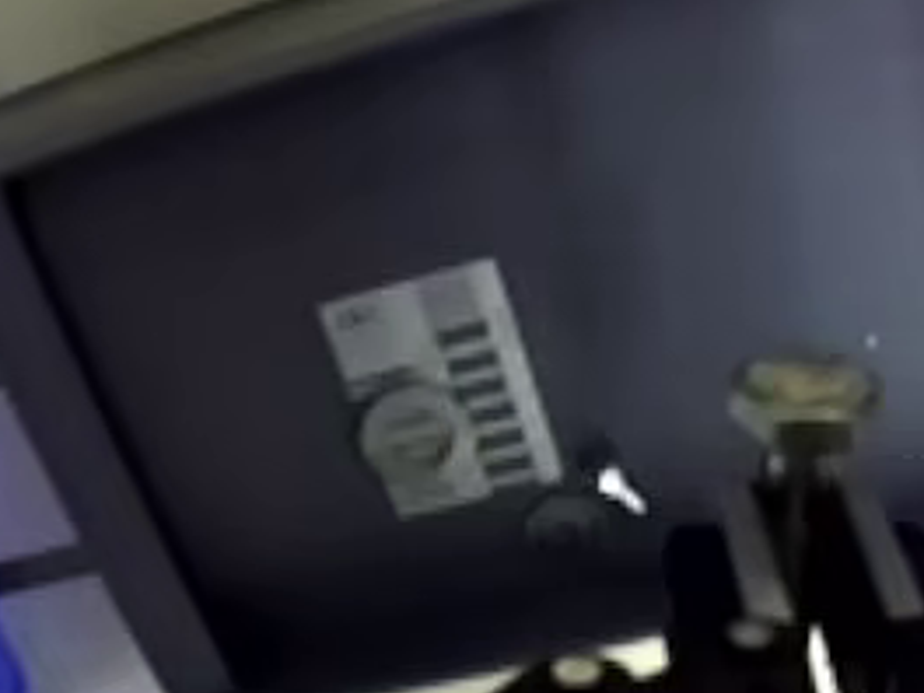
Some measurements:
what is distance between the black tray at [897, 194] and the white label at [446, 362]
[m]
About 0.092m apart.
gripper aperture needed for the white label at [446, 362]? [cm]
I'd put it at 3.6cm.
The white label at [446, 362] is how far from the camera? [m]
Roughly 0.261m.
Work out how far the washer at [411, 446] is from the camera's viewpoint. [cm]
Its depth is about 27.0cm.
